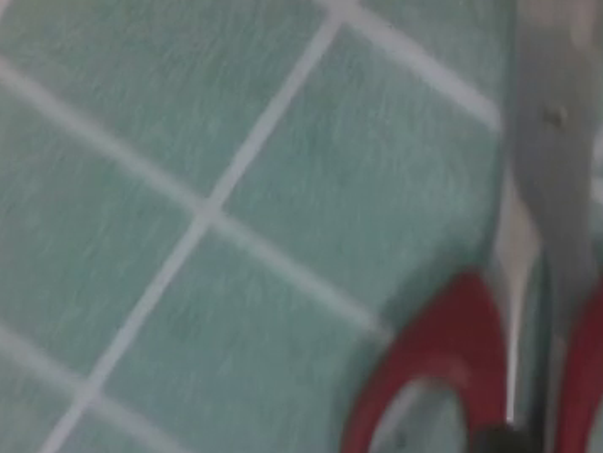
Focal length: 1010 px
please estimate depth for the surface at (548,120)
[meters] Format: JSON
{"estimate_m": 0.17}
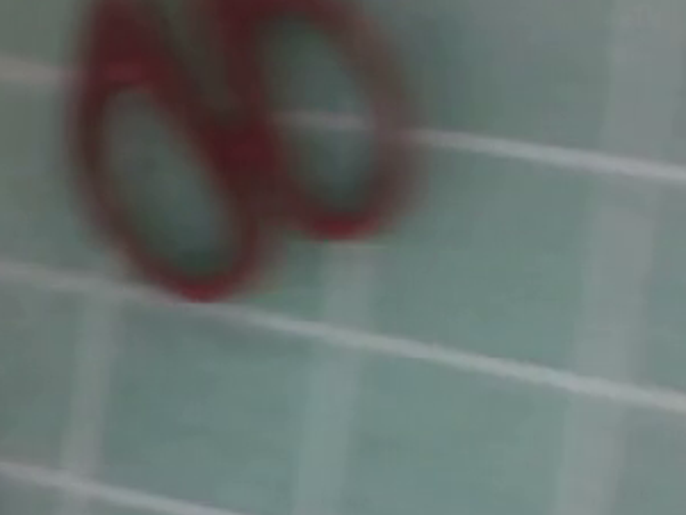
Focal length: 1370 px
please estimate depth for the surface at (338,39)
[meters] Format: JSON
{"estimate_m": 0.26}
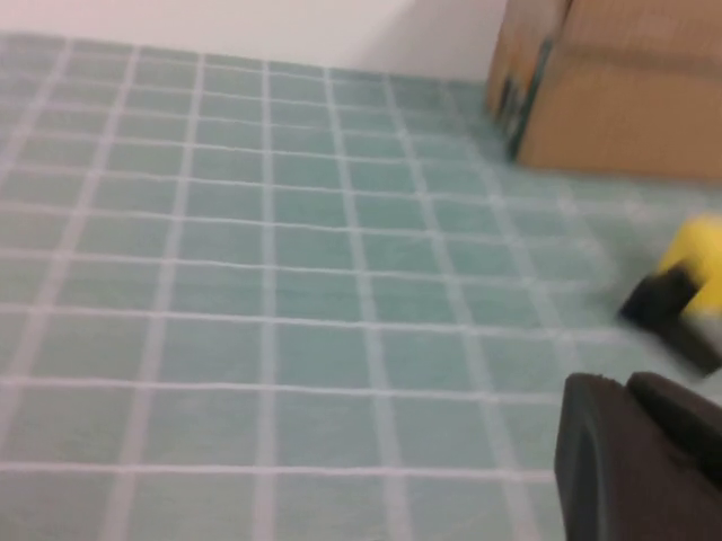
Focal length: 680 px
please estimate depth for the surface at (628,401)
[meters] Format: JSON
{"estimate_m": 0.10}
